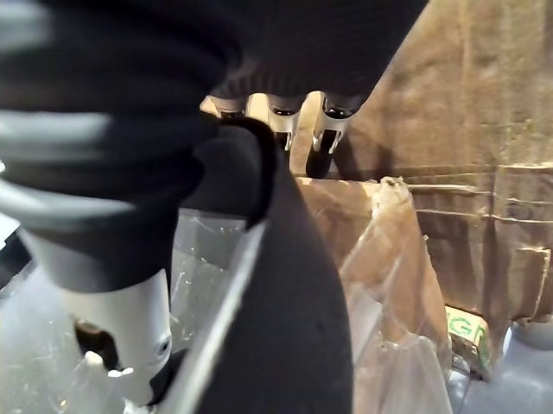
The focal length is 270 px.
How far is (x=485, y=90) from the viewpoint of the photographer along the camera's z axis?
0.204 m

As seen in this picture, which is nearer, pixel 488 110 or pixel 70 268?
pixel 70 268

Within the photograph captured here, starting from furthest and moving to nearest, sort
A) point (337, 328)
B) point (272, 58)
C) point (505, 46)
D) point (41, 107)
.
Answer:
1. point (505, 46)
2. point (337, 328)
3. point (272, 58)
4. point (41, 107)

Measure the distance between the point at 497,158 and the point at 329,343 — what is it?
0.240 meters

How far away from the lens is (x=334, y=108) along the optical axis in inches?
4.52

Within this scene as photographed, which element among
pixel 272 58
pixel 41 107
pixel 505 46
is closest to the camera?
pixel 41 107

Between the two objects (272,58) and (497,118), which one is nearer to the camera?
(272,58)

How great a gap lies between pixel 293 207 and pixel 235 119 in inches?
1.37

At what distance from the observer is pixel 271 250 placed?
0.252ft

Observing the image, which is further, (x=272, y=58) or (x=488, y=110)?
(x=488, y=110)

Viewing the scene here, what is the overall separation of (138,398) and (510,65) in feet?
0.949

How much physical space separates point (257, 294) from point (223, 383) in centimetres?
2.1

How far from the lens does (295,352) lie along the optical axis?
0.079 meters

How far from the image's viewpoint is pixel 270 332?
7.3 cm

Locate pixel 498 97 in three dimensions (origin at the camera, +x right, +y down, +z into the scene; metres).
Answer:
(0.176, -0.092, 0.202)

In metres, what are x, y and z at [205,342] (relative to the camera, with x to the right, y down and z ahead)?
(-0.013, 0.028, 0.062)

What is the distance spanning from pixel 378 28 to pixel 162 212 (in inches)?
2.65

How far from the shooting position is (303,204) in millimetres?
93

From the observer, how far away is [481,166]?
0.775 feet

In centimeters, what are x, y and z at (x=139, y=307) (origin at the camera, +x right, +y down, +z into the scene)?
(-3.2, 2.3, 7.0)

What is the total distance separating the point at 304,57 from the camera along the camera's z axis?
7.2 centimetres

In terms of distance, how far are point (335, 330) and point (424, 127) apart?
0.736 feet

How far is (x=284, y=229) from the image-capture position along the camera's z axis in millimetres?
82
